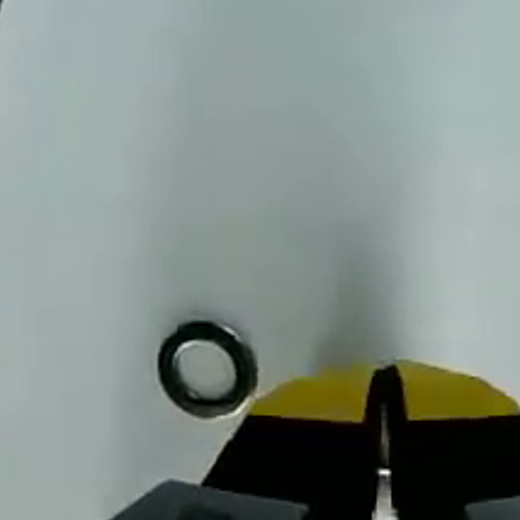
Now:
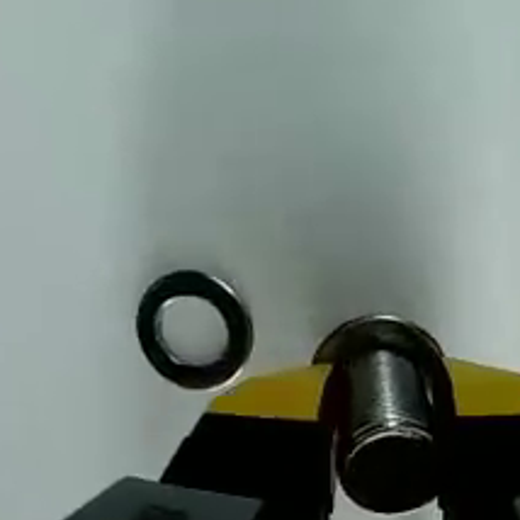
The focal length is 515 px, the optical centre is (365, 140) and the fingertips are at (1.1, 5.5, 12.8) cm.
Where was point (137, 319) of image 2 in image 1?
[157, 358]
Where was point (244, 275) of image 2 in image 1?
[249, 322]
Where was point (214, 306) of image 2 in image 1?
[224, 350]
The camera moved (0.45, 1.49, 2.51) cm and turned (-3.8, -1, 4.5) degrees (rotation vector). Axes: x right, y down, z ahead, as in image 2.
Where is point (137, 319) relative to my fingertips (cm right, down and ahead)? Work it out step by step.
Match in image 1: (157, 358)
Lens distortion: large, but it has little effect on this depth
Without the rotation = (157, 358) rotated by (3.8, 1, -4.5) degrees = (188, 332)
Disparity in x = 188 - 137 = 51 px
Pixels from centre = 188 - 365 = -177 px
Depth = (focal length × move right - pixels from centre × move ahead) / disparity = (515 × 0.45 - (-177) × 2.51) / 51 = (231.75 - (-444.27)) / 51 = 676.02 / 51 = 13.3 cm
Right of the camera ≈ -6.7 cm
Down from the camera ≈ 5.2 cm
From the fingertips = (right, down, depth) - fingertips = (-6.7, 5.2, 13.3) - (1.1, 5.5, 12.8) = (-7.8, -0.3, 0.5) cm
Between the fingers? no
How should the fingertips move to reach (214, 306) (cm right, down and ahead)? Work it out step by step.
Match in image 1: (224, 350)
Lens distortion: large, but it has little effect on this depth
Without the rotation = (224, 350) rotated by (3.8, 1, -4.5) degrees = (252, 320)
Disparity in x = 252 - 214 = 38 px
Pixels from centre = 252 - 365 = -113 px
Depth = (focal length × move right - pixels from centre × move ahead) / disparity = (515 × 0.45 - (-113) × 2.51) / 38 = (231.75 - (-283.63)) / 38 = 515.38 / 38 = 13.6 cm
Right of the camera ≈ -4.3 cm
Down from the camera ≈ 4.7 cm
From the fingertips = (right, down, depth) - fingertips = (-4.3, 4.7, 13.6) - (1.1, 5.5, 12.8) = (-5.4, -0.8, 0.8) cm
Between the fingers? no
